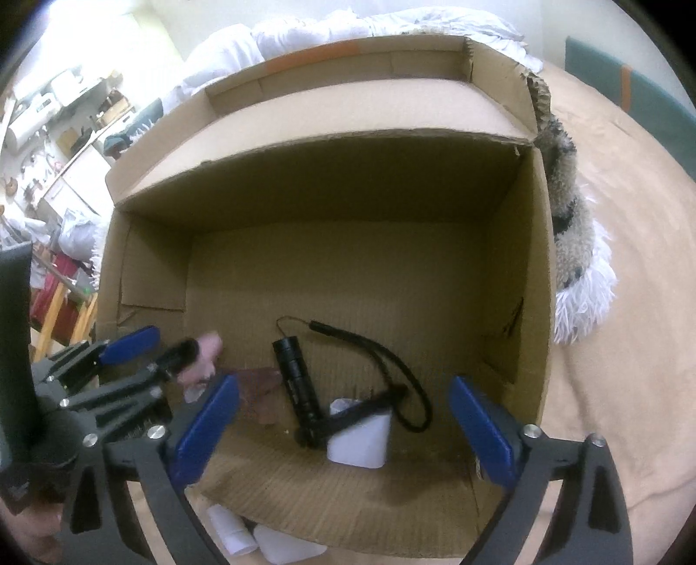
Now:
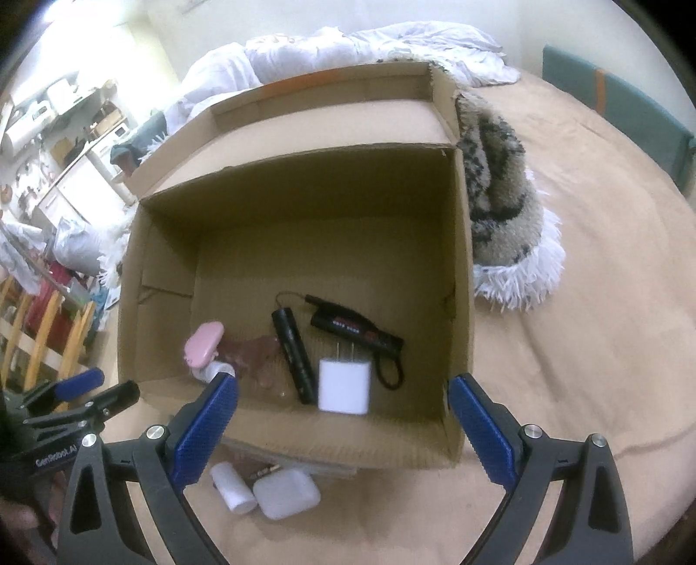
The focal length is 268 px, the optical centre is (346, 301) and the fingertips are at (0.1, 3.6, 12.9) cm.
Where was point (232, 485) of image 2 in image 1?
[231, 529]
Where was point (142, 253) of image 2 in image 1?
[120, 265]
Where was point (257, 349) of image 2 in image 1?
[257, 380]
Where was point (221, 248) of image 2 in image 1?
[215, 253]
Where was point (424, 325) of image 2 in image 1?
[459, 362]
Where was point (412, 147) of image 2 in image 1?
[468, 137]
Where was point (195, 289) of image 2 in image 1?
[186, 302]
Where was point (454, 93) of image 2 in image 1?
[518, 71]
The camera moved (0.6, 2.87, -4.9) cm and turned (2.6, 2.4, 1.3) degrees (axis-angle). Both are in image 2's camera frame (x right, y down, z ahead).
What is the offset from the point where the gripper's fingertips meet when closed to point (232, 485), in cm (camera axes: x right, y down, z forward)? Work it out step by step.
Match in image 1: (231, 529)
Lens distortion: too large to triangulate
Depth by eye: about 17.4 cm
Right of the camera: about -9.8 cm
Down from the camera: about 15.8 cm
Offset = (right, down, depth) - fingertips = (-9.8, 15.8, 17.4) - (0.1, 3.6, 12.9) = (-9.9, 12.2, 4.5) cm
If I closed now, would that point be between the fingertips? no
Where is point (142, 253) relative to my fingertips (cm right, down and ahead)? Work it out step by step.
Match in image 1: (120, 265)
Lens distortion: too large to triangulate
Depth by eye: about 20.6 cm
Right of the camera: about -20.1 cm
Down from the camera: about -4.8 cm
Offset = (right, down, depth) - fingertips = (-20.1, -4.8, 20.6) - (0.1, 3.6, 12.9) = (-20.2, -8.4, 7.7) cm
If I closed now, would that point be between the fingertips? no
